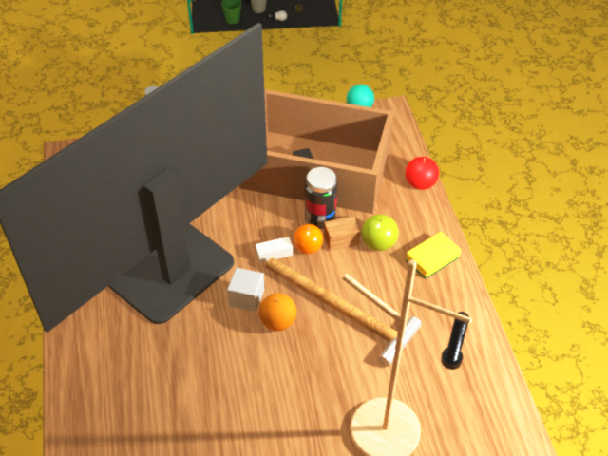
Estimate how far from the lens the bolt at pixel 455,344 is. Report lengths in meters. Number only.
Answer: 1.19
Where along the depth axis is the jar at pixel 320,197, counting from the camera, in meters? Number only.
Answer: 1.70
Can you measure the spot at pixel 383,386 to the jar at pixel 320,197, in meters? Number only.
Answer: 0.40
